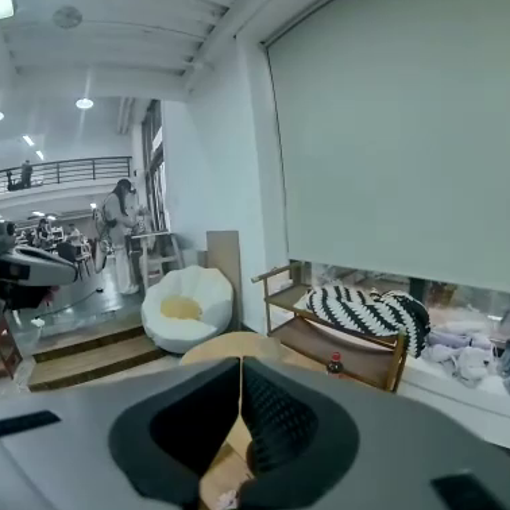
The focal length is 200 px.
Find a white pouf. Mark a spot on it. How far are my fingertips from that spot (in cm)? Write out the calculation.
Where the fingertips would meet: pixel (230, 354), depth ≈ 10.7 cm
White pouf: pixel (203, 285), depth ≈ 199.5 cm
Ahead = object depth - fingertip depth = 199.5 - 10.7 = 188.8 cm
Right of the fingertips ≈ -39.5 cm
Down from the fingertips ≈ 21.2 cm
Straight-line distance = √(ahead² + right² + down²) = √(188.8² + (-39.5)² + 21.2²) = 194.0 cm
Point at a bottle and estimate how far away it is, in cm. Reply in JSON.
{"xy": [335, 367], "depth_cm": 63.3}
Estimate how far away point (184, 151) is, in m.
2.436
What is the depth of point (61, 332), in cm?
161.6
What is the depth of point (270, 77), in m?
1.318
